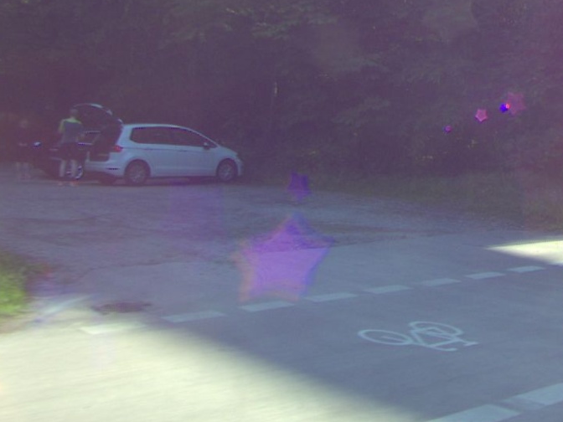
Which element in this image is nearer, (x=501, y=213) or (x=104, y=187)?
(x=501, y=213)

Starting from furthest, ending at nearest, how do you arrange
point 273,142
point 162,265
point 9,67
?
point 9,67
point 273,142
point 162,265

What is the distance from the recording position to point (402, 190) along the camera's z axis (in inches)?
729

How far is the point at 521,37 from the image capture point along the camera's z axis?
2058 cm

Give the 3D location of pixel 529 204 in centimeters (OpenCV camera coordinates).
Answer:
(446, -9, 1456)

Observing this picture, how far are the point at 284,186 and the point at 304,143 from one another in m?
3.05

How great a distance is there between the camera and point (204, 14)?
73.2 ft

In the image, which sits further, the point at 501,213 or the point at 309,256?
the point at 501,213

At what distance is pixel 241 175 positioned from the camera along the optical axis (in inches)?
948

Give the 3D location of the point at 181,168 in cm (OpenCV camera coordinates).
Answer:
(-257, -108, 2249)

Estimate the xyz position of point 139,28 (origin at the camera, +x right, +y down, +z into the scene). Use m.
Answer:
(-4.66, -5.86, 28.32)

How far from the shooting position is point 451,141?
809 inches

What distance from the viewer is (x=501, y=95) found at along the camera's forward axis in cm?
1812

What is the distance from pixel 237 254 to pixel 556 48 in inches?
412

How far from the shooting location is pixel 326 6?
22.8 metres

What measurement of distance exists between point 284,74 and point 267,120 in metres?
3.29

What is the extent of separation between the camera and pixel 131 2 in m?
30.4

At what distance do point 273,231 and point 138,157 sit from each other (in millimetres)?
10429

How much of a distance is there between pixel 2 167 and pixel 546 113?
1837 centimetres

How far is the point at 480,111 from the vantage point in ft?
69.4

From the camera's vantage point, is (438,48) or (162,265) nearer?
(162,265)

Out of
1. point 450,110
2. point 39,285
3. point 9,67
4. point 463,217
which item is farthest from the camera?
point 9,67

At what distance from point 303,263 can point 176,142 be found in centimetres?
1322
